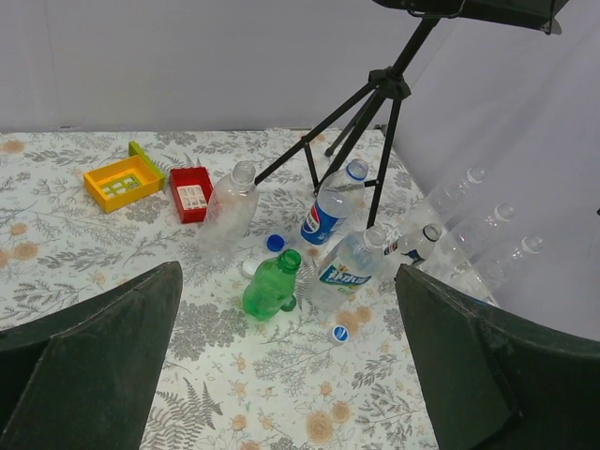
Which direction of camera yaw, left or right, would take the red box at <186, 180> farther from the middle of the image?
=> right
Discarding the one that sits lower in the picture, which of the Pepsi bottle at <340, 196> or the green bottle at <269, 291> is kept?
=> the Pepsi bottle
